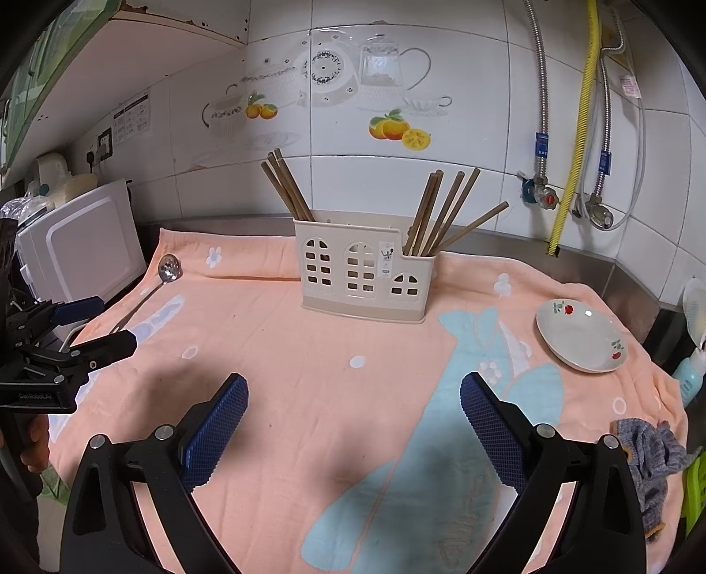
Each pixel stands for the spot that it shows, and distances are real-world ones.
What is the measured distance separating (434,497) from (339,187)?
0.453 m

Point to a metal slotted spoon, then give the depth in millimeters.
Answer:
[155, 287], 474 millimeters

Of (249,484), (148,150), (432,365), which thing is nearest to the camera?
(249,484)

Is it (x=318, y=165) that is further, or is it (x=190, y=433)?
(x=318, y=165)

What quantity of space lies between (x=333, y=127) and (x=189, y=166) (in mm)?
321

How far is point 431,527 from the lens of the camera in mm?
159

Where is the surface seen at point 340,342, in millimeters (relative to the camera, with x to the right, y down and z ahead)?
(-15, 57, 358)

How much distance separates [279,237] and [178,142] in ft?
1.093

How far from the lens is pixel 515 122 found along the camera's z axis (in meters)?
0.310

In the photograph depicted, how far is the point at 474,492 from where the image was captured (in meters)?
0.182

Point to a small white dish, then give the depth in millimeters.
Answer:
(580, 336), 333 millimeters

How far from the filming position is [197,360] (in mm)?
316

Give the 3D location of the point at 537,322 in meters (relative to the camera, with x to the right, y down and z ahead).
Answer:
(0.282, 0.035, 0.343)

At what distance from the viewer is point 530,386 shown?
0.915 ft

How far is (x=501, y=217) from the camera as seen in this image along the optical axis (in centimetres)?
40.6

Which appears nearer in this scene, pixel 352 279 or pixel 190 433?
pixel 190 433

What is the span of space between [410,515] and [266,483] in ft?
0.423

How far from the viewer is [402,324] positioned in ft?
1.285

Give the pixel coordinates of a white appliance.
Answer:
(84,243)

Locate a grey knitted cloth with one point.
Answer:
(649, 459)

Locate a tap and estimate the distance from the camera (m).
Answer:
(547, 194), 0.302 m

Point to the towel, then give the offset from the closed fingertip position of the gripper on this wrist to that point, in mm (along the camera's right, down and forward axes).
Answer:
[309,353], offset (-56, 32, 210)

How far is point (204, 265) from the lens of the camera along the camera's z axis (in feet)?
1.661
